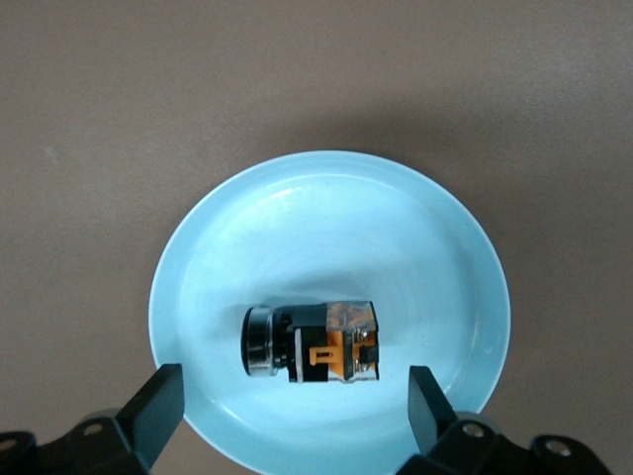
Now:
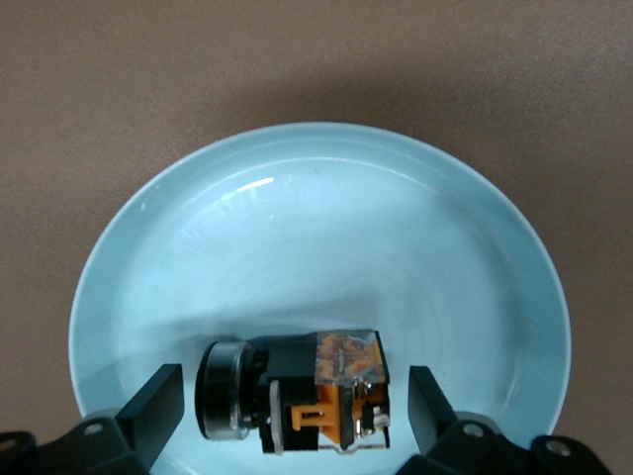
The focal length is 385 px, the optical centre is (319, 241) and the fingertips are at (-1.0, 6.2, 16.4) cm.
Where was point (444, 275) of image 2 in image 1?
[421, 261]
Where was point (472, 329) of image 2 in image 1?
[442, 301]
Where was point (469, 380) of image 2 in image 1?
[441, 341]
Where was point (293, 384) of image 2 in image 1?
[311, 332]
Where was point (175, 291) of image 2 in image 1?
[223, 270]
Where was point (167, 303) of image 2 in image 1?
[217, 279]
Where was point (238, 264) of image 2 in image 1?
[270, 250]
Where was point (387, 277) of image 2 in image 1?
[379, 262]
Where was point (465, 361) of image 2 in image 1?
[437, 327]
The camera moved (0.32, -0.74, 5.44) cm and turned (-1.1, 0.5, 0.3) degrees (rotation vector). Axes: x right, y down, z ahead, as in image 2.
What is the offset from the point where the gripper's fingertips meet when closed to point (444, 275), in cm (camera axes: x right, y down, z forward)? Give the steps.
Same point in image 1: (421, 261)
Lens distortion: small
Corrected for the turn = (421, 261) rotated by (1.1, -0.5, -0.3) degrees = (417, 253)
Shift in x = 417 - 444 = -27 px
Pixels from centre = 417 - 319 = 98 px
Depth = (focal length · move right - pixels from centre · move ahead) / shift = (385 · 0.32 - 98 · 5.44) / (-27) = (123.2 - 533.12) / (-27) = -409.92 / (-27) = 15.2 cm
Right of the camera = (x - centre x) · depth / focal length = (444 - 319) · 15.2 / 385 = 4.9 cm
Down from the camera = (y - centre y) · depth / focal length = (275 - 241) · 15.2 / 385 = 1.3 cm
From the fingertips = (right, down, depth) - fingertips = (4.9, 1.3, 15.2) - (-1.0, 6.2, 16.4) = (5.9, -4.9, -1.2) cm
If I closed now, would that point be between the fingertips? no
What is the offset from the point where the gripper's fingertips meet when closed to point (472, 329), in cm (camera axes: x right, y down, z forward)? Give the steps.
Same point in image 1: (442, 301)
Lens distortion: small
Corrected for the turn = (442, 301) rotated by (1.1, -0.5, -0.3) degrees = (438, 293)
Shift in y = 293 - 329 = -36 px
Pixels from centre = 293 - 241 = 52 px
Depth = (focal length · move down - pixels from centre · move ahead) / shift = (385 · (-0.74) - 52 · 5.44) / (-36) = (-284.9 - 282.88) / (-36) = -567.78 / (-36) = 15.8 cm
Right of the camera = (x - centre x) · depth / focal length = (472 - 319) · 15.8 / 385 = 6.3 cm
Down from the camera = (y - centre y) · depth / focal length = (329 - 241) · 15.8 / 385 = 3.6 cm
From the fingertips = (right, down, depth) - fingertips = (6.3, 3.6, 15.8) - (-1.0, 6.2, 16.4) = (7.3, -2.6, -0.6) cm
If I closed now, would that point be between the fingertips? no
